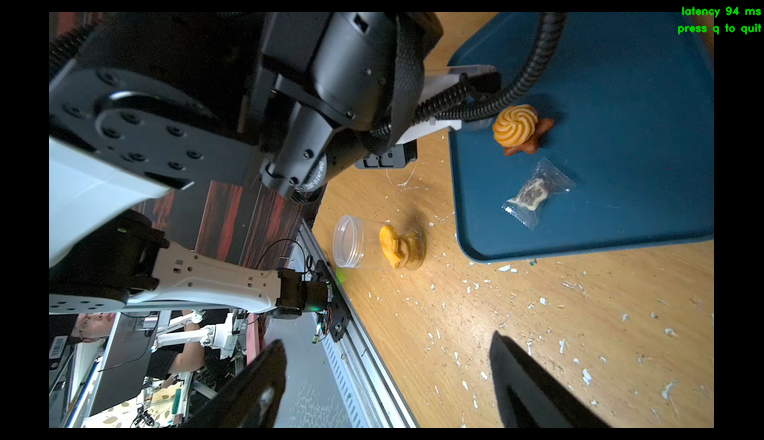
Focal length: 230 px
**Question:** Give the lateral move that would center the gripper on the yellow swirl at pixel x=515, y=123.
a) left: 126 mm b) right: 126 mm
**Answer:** b

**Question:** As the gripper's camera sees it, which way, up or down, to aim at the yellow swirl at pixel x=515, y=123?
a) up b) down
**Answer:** a

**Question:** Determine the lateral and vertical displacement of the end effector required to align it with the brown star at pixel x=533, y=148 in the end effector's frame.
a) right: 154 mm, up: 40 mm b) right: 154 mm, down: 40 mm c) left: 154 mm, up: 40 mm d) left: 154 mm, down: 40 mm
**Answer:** a

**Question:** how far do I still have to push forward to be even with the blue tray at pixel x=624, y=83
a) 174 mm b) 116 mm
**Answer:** a

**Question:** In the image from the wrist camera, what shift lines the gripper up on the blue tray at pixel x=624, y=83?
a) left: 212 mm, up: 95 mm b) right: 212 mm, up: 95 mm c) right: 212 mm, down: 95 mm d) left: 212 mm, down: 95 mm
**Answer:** b

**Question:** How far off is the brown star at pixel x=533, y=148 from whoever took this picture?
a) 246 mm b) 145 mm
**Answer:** a

